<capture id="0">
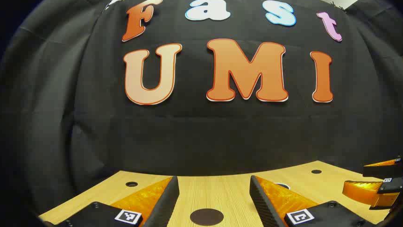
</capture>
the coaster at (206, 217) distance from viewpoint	12.8 inches.
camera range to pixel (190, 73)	26.2 inches.
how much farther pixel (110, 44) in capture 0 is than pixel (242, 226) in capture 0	17.7 inches.
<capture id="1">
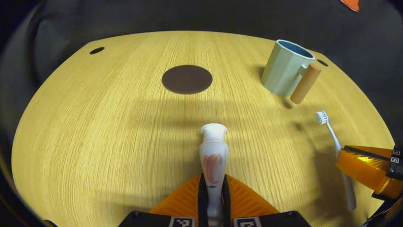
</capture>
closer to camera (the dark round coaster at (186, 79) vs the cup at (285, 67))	The cup.
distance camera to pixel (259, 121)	8.5 inches.
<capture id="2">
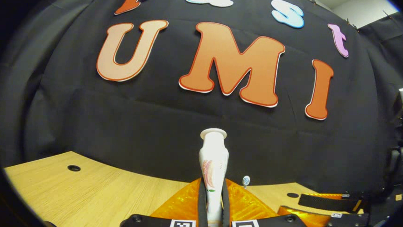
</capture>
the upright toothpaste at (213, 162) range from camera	5.0 inches.
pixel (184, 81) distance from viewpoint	21.0 inches.
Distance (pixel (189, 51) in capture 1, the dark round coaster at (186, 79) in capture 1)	5.7 inches.
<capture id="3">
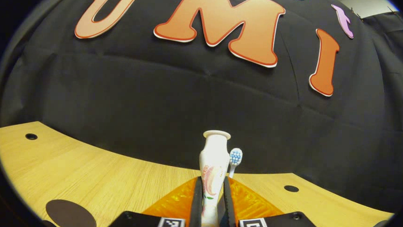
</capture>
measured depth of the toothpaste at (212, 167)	5.0 inches.
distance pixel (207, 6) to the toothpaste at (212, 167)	19.9 inches.
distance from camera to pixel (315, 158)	19.6 inches.
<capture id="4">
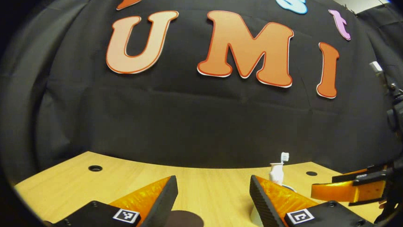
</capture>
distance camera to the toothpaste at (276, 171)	11.3 inches.
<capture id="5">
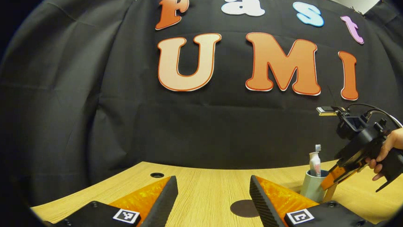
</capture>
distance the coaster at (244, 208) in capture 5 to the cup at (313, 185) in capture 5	8.1 inches.
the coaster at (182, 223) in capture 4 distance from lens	9.7 inches.
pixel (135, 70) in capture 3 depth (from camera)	15.2 inches.
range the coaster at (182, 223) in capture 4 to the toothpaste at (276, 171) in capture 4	10.1 inches.
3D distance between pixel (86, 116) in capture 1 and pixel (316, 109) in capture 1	17.4 inches.
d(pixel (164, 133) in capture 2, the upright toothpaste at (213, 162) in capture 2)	17.4 inches.
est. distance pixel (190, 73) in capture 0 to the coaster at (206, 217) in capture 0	25.1 inches.
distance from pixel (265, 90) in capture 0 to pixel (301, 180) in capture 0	19.3 inches.
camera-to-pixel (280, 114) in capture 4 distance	22.2 inches.
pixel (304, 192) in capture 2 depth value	18.6 inches.
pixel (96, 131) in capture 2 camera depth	20.6 inches.
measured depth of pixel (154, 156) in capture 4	22.7 inches.
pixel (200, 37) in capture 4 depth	20.4 inches.
